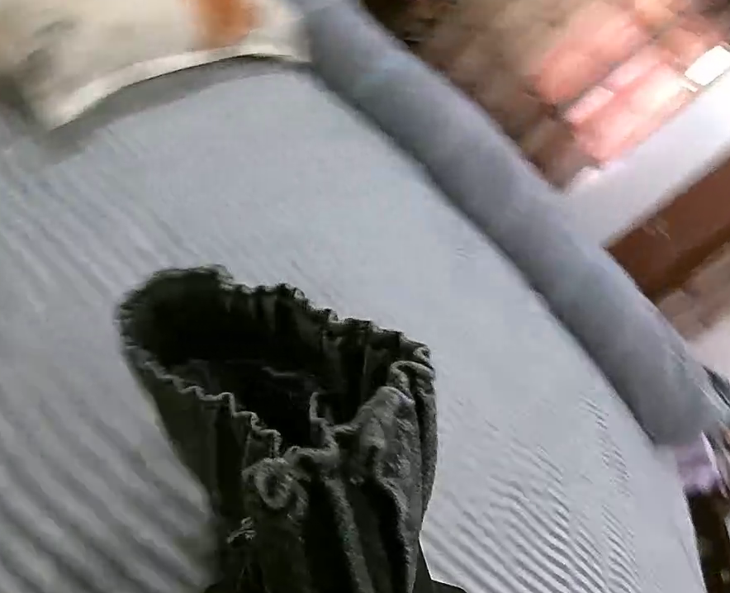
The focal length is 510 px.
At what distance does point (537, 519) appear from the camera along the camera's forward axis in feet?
1.492

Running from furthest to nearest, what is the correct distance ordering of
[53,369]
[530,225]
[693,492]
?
[693,492]
[530,225]
[53,369]

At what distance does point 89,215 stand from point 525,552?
1.471 feet

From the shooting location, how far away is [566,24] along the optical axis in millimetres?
2852

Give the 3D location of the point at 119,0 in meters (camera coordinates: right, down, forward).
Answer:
(-0.197, -0.266, 0.344)

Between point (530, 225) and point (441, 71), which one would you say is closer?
point (530, 225)

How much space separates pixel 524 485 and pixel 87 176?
1.582 ft

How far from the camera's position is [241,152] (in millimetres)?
491

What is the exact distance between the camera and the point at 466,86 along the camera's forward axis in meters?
3.224

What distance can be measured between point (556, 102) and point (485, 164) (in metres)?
2.633

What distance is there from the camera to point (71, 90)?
312 mm

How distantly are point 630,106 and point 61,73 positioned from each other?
353.9cm

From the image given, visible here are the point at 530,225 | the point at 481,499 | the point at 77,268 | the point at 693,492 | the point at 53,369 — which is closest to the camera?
the point at 53,369

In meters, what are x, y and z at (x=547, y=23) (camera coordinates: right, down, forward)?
(1.201, -1.876, 2.889)

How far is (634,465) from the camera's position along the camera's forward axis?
34.11 inches

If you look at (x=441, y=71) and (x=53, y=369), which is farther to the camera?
(x=441, y=71)

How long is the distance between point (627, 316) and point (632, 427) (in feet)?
0.830

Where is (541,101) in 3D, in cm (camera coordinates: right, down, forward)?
(118.0, -136.7, 313.1)

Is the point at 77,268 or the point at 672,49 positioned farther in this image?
the point at 672,49

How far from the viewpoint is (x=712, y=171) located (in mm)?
2984

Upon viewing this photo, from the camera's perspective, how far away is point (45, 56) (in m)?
0.283

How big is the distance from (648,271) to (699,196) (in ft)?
2.401

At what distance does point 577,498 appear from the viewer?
1.838 feet
